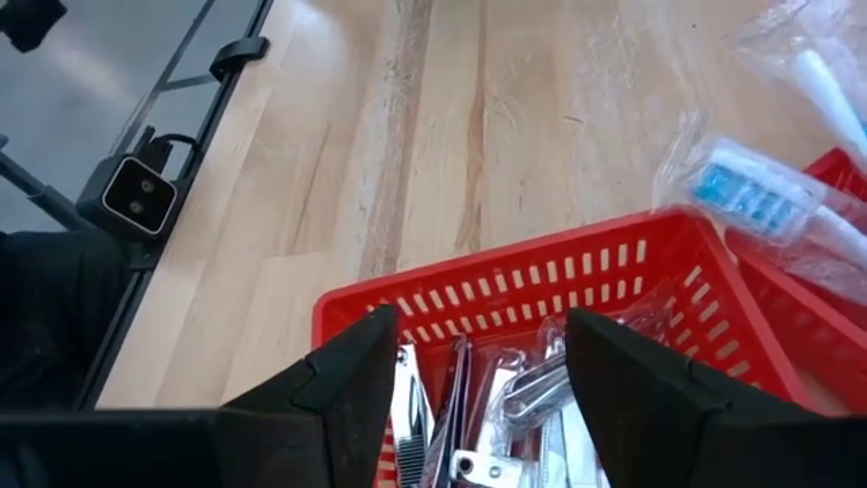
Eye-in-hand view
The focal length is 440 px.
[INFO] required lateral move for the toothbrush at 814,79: Right
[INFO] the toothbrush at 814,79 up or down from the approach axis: Up
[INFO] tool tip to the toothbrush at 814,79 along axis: 61 millimeters
